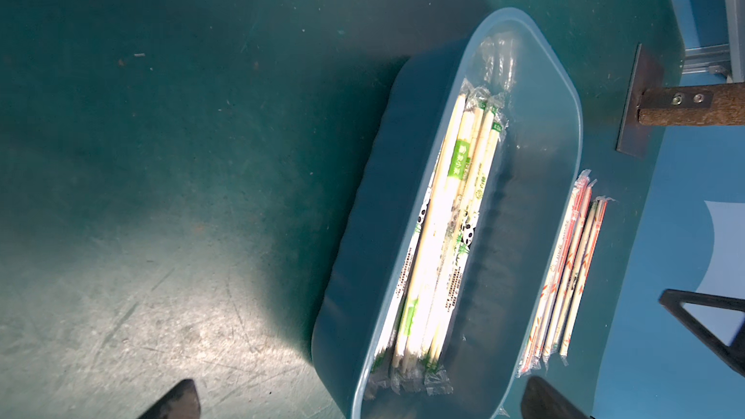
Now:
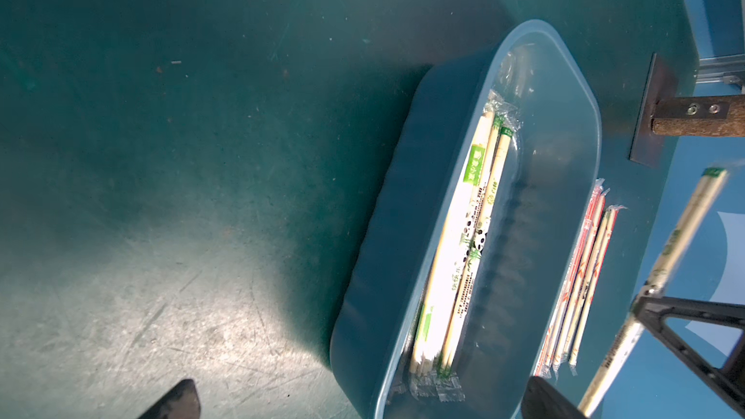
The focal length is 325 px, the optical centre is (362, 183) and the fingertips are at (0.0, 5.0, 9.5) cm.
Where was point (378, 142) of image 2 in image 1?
[357, 135]
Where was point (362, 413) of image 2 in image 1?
[343, 410]
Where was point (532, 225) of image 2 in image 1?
[517, 217]
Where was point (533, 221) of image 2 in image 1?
[518, 213]
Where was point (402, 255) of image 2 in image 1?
[378, 250]
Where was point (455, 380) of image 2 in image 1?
[443, 373]
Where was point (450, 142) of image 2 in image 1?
[425, 134]
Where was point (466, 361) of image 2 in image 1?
[454, 354]
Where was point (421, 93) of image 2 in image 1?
[399, 84]
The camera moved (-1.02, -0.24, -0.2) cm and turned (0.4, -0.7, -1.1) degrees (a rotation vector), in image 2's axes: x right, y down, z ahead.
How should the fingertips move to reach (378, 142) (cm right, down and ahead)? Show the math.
Match in image 1: (357, 135)
Lens distortion: small
With the camera's turn undone = (357, 135) rotated by (-0.4, 0.7, 1.1) degrees = (362, 137)
Disparity in x = 362 - 378 = -16 px
Pixels from centre = 362 - 362 = 0 px
Depth = (focal length * move right - pixels from centre * move ahead) / disparity = (325 * (-1.02) - 0 * (-0.2)) / (-16) = (-331.5 - 0) / (-16) = -331.5 / (-16) = 20.7 cm
Right of the camera ~ 1.0 cm
Down from the camera ~ -2.4 cm
Offset = (right, down, depth) - fingertips = (1.0, -2.4, 20.7) - (0.0, 5.0, 9.5) = (1.0, -7.4, 11.2) cm
Between the fingers? no
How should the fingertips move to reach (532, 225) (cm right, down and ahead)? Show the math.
Match in image 1: (517, 217)
Lens distortion: small, but non-square pixels can throw off triangulation
Estimated depth ~ 27.4 cm
Right of the camera ~ 14.3 cm
Down from the camera ~ 3.3 cm
Offset = (right, down, depth) - fingertips = (14.3, 3.3, 27.4) - (0.0, 5.0, 9.5) = (14.3, -1.7, 17.9) cm
Between the fingers? no
